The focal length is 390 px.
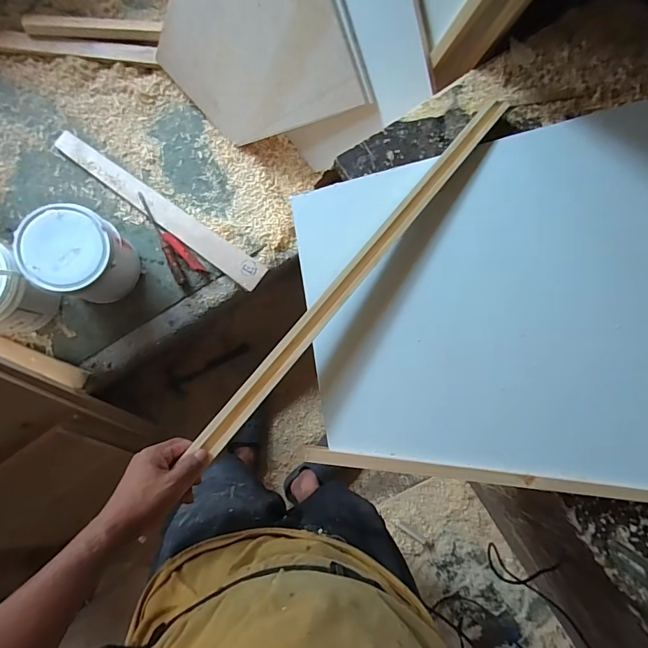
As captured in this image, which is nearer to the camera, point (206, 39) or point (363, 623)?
point (363, 623)

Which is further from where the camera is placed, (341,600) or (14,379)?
(14,379)

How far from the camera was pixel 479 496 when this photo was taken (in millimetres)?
1292

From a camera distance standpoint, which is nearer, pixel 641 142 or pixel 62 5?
pixel 641 142

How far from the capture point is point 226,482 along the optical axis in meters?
0.706

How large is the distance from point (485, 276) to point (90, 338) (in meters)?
0.921

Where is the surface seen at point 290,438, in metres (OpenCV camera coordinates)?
(-0.113, 0.380, 1.299)

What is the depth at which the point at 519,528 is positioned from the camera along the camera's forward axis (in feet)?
3.516

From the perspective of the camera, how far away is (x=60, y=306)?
953 mm

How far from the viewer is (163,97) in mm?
1022

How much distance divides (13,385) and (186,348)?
1.681 feet

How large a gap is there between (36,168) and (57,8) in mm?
420

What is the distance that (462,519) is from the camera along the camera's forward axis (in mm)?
1311

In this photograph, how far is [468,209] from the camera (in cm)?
63.9

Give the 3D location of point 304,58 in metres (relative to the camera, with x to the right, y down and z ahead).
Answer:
(-0.042, -0.560, 0.822)

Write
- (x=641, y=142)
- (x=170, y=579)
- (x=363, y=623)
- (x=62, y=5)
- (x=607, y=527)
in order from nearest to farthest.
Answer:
(x=363, y=623)
(x=170, y=579)
(x=607, y=527)
(x=641, y=142)
(x=62, y=5)

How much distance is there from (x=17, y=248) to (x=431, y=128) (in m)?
0.813

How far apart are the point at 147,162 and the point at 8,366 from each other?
57.6 cm

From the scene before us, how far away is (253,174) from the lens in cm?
104.0

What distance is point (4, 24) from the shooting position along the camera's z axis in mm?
951

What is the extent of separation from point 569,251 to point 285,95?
2.228 ft

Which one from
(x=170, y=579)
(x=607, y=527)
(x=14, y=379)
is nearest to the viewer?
(x=170, y=579)

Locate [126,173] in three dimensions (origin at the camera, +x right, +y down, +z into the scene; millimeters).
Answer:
(-500, -381, 988)
